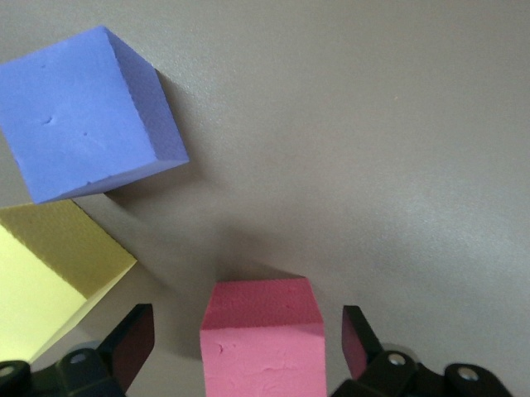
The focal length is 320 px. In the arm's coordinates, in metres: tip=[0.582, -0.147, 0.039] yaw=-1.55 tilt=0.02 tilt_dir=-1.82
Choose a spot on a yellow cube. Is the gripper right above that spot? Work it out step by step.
Yellow cube: pixel (50, 273)
Where the gripper would land: (247, 323)
Gap right in the image ≈ -0.088 m
Gap up in the image ≈ 0.034 m
Image right, in the arm's axes = (cos(yaw), sin(yaw)) = (cos(-1.55), sin(-1.55)) = (0.021, -1.000)
Image up, in the arm's axes = (-sin(yaw), cos(yaw)) = (1.000, 0.021)
Move = gap right · image right + gap up · image up = -0.088 · (0.021, -1.000) + 0.034 · (1.000, 0.021) = (0.032, 0.089) m
Goal = tip + move = (0.582, -0.147) + (0.032, 0.089) = (0.614, -0.058) m
Length of the move = √(0.032² + 0.089²) = 0.095 m
Lined up (within 0.02 m)? 0.095 ≥ 0.02, so no
